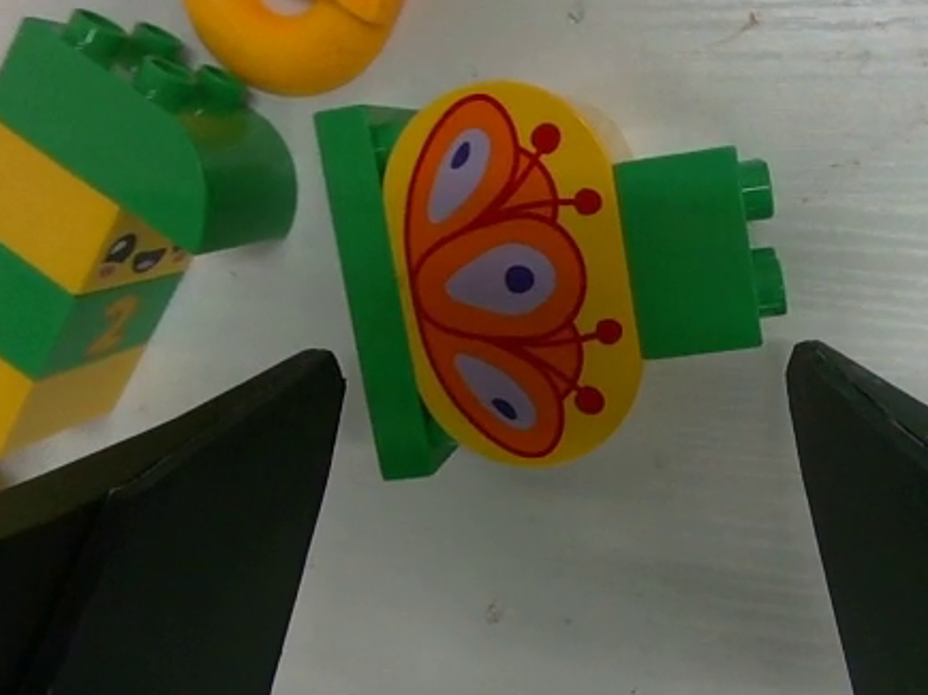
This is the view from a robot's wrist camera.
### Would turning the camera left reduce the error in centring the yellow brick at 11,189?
yes

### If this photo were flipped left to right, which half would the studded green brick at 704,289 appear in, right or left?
left

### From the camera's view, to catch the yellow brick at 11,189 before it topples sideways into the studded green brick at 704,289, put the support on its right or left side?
right

